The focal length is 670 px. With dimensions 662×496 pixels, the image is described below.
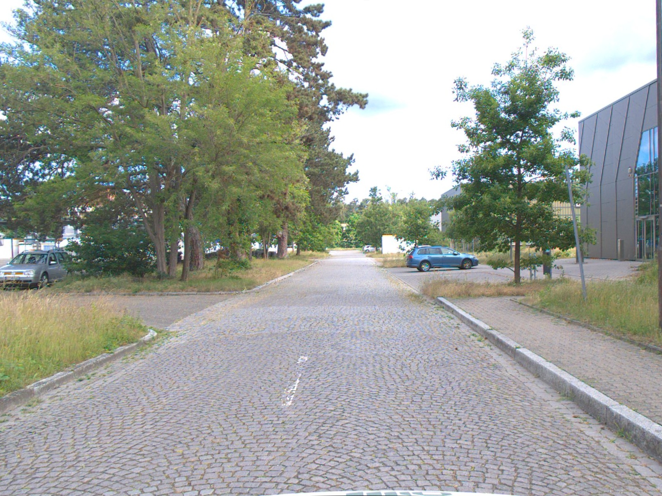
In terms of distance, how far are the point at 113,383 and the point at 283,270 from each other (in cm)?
3186

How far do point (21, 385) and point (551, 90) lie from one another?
55.2 feet

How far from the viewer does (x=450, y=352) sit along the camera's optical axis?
392 inches

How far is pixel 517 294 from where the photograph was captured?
1836cm

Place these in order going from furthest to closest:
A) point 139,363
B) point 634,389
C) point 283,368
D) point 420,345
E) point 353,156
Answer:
point 353,156 > point 420,345 > point 139,363 > point 283,368 > point 634,389

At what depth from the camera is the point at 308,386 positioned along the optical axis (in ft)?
24.1

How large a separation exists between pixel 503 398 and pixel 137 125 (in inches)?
890

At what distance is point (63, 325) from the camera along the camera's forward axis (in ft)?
32.2

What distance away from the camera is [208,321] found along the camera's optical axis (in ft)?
49.8

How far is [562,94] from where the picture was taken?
62.8 feet

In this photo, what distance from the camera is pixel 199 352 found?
10492 mm

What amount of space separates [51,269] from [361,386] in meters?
23.2

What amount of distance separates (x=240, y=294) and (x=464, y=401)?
17.9 metres

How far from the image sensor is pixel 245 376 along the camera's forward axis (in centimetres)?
828

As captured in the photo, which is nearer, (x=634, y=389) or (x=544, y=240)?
(x=634, y=389)

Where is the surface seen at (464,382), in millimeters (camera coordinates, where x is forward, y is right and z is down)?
(7707, 1554, 1486)

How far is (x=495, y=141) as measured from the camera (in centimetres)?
2030

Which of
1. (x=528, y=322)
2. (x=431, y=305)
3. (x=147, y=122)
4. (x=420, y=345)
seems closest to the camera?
(x=420, y=345)

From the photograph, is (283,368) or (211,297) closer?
(283,368)

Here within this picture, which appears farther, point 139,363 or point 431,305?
point 431,305

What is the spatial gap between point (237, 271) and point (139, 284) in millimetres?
7307

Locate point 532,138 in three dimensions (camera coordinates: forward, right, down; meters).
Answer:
(20.34, 6.22, -3.24)

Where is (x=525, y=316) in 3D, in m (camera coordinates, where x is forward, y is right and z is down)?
(13.20, 3.89, 1.32)
